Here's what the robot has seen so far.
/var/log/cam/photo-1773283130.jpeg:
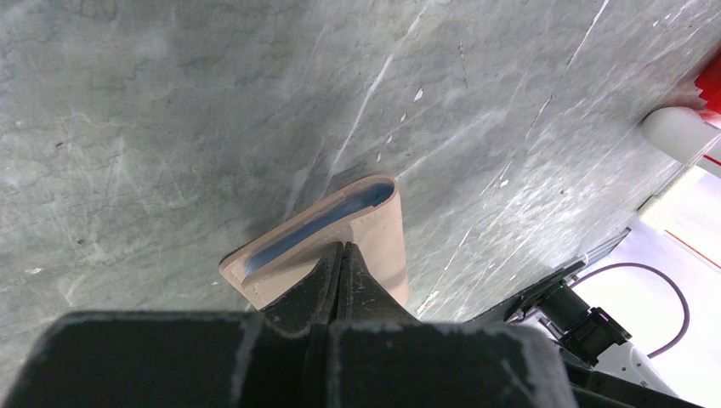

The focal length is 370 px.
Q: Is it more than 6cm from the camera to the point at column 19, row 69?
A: Yep
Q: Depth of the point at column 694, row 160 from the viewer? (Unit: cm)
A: 28.4cm
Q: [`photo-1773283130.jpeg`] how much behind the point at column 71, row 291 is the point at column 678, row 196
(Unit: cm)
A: 48.2cm
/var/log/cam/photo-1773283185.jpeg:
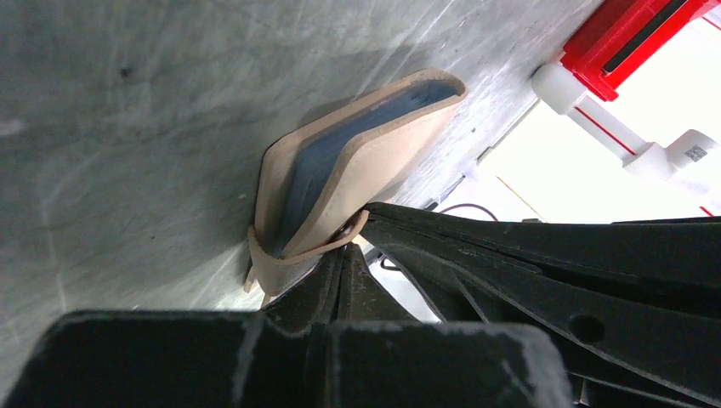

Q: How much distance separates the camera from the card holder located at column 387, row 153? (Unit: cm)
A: 10.2cm
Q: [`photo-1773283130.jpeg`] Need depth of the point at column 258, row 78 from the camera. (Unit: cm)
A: 10.3cm
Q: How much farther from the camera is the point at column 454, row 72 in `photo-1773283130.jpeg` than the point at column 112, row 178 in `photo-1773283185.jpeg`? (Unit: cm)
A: 8.5cm
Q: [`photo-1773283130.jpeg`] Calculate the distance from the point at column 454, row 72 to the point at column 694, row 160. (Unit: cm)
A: 26.4cm
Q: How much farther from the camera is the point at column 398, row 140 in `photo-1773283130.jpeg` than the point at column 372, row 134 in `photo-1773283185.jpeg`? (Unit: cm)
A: 6.7cm
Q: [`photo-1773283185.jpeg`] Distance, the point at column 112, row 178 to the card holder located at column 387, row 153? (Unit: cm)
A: 6.5cm
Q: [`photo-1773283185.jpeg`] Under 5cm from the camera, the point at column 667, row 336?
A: Nope
